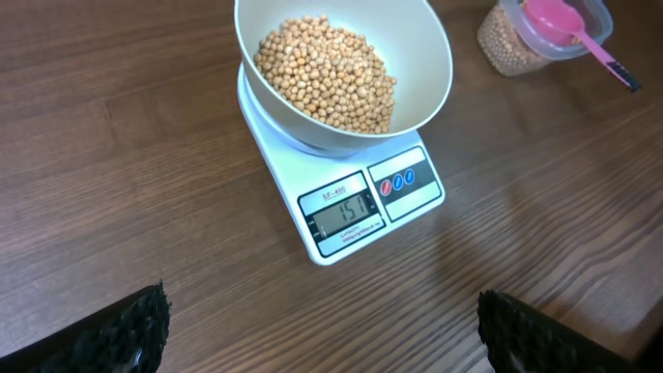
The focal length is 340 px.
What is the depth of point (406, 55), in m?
0.302
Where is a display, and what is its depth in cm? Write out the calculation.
Location: (348, 211)
Edge pixels: (318, 226), (365, 203)
Size in the image = √((365 − 318)² + (226 − 203)²) = 52 px
Actual size ≈ 4.7 cm
Depth = focal length × actual size ÷ size in the image = 340 × 4.7 ÷ 52 = 30.7 cm
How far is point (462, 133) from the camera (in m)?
0.384
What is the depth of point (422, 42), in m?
0.287
